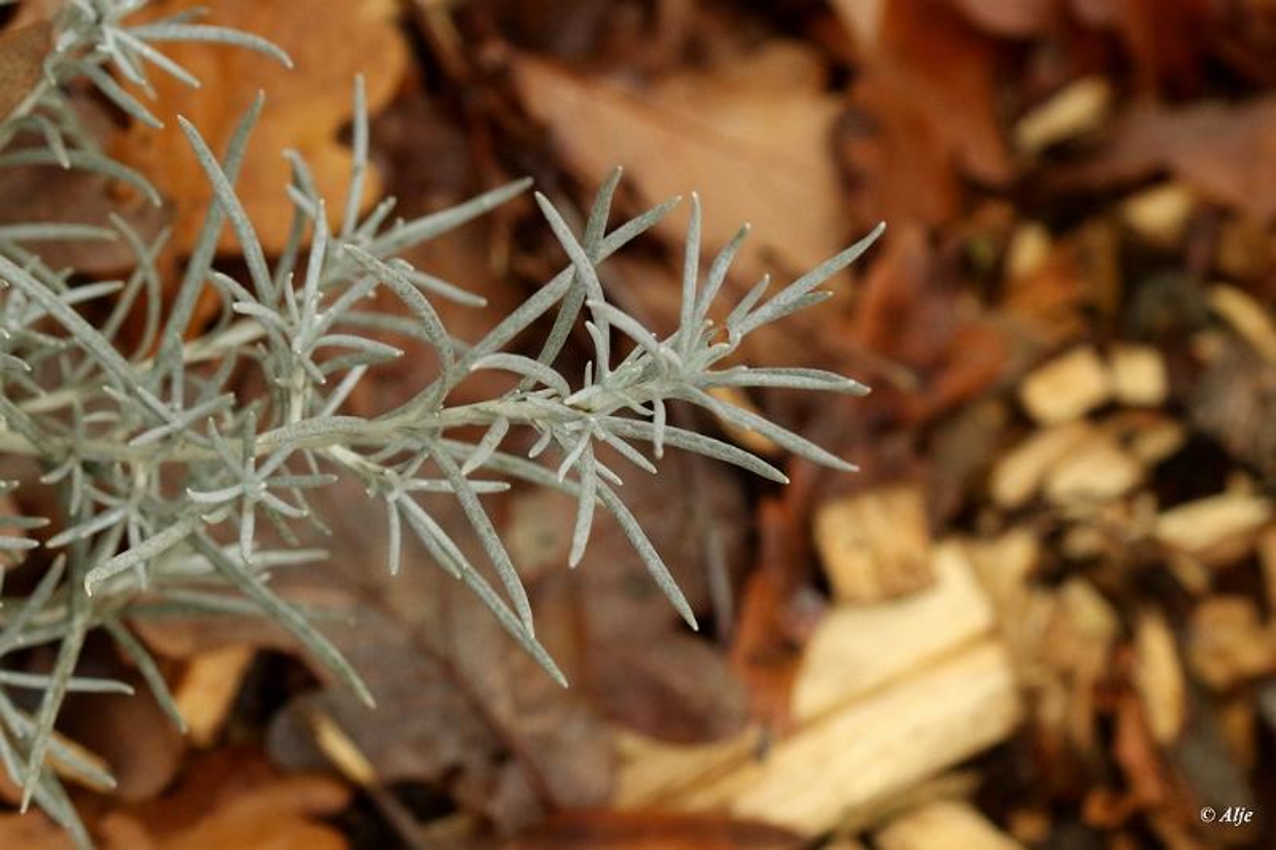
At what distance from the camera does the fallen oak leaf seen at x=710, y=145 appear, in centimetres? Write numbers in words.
forty-two centimetres
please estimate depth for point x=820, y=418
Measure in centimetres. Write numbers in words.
forty-one centimetres
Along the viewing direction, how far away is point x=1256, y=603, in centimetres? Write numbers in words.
forty-three centimetres
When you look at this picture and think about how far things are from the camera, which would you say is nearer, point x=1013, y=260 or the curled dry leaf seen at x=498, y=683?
the curled dry leaf seen at x=498, y=683
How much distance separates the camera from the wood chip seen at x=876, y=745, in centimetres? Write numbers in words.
forty centimetres
